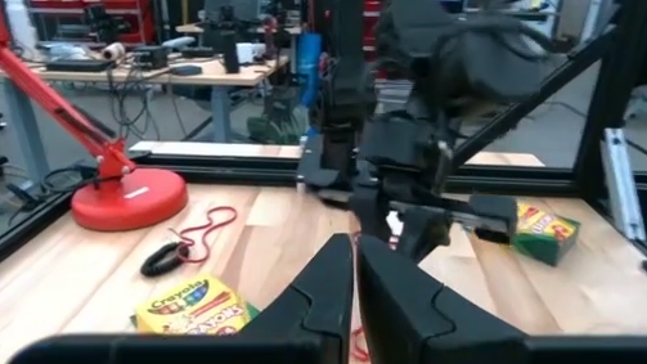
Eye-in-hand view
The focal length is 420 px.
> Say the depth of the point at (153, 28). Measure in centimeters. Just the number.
372.3
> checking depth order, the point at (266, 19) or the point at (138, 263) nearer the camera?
point at (138, 263)
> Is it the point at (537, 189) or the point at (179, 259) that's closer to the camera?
point at (179, 259)
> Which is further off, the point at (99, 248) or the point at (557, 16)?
point at (557, 16)
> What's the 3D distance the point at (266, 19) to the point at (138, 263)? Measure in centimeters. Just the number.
204.7
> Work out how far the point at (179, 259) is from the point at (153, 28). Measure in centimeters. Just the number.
384.1
